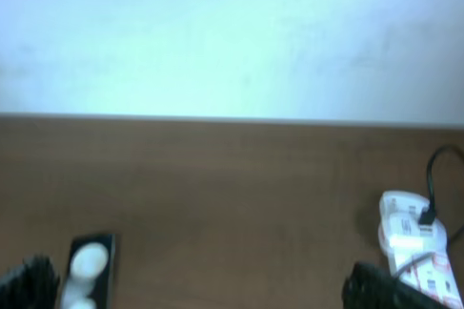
Is the short white power strip at (411, 241) at a distance of less than 28 cm from the tips of the gripper fingers? (yes/no)
no

